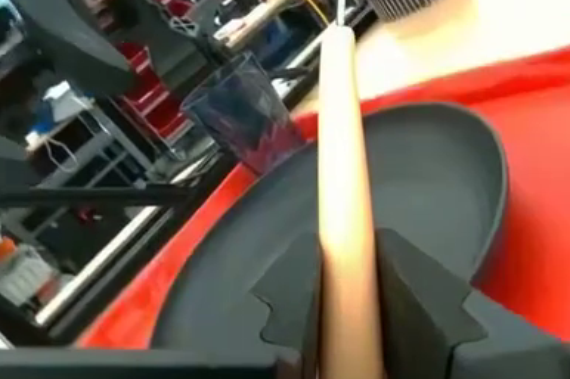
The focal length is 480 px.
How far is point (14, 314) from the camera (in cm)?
45.6
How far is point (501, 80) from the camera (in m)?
0.34
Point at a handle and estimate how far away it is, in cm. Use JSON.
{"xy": [350, 353], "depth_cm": 8.1}
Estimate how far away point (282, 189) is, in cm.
40.0
